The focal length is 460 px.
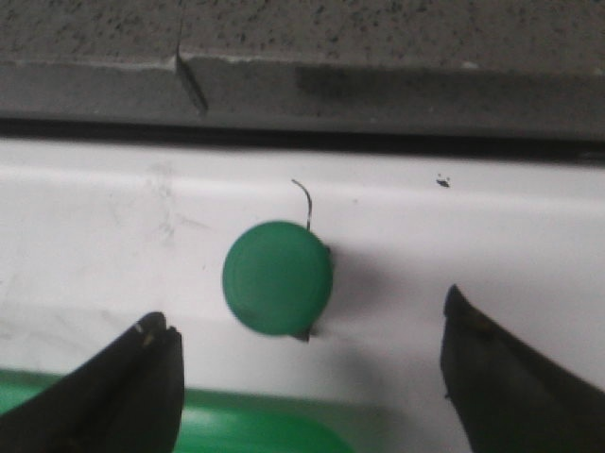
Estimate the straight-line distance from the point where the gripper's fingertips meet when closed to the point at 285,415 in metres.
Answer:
0.08

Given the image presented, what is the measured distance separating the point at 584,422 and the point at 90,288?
22.0 centimetres

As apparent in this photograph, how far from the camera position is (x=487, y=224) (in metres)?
0.23

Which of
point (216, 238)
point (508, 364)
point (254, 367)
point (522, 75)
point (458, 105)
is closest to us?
point (508, 364)

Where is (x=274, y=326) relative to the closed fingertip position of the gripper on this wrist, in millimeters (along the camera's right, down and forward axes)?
(-11, 4, 36)

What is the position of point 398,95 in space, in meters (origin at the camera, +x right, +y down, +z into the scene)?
(0.036, -0.044, 0.169)

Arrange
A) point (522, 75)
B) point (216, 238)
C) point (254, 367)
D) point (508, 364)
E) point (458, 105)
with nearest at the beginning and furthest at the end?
point (508, 364) → point (522, 75) → point (458, 105) → point (254, 367) → point (216, 238)

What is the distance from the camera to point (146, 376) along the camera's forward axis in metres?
0.10

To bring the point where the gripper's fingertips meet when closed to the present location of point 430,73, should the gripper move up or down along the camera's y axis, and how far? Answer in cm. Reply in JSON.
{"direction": "up", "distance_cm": 7.9}

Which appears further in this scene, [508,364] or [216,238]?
[216,238]

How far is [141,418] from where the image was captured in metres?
0.09

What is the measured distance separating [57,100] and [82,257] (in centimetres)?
8.5

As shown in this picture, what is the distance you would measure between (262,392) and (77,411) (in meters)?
0.15

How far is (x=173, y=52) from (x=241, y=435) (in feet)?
0.47

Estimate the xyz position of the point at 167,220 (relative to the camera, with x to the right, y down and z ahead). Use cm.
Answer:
(-6.8, 0.2, 24.1)

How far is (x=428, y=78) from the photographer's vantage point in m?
0.16

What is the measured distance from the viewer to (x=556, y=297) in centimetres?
22.0

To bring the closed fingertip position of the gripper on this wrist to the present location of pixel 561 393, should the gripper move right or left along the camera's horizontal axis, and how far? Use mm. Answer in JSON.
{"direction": "right", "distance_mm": 38}

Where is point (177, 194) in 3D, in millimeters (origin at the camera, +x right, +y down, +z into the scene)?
(-64, -11, 245)

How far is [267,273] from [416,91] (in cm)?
8.3

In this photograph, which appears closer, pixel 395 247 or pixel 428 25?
pixel 428 25

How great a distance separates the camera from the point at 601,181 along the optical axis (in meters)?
0.23

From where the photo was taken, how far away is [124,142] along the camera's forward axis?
10.04 inches

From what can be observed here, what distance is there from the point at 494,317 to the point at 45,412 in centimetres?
19.8

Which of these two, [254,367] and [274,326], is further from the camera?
[254,367]

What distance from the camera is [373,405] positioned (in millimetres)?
209

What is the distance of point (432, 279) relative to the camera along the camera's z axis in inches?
8.89
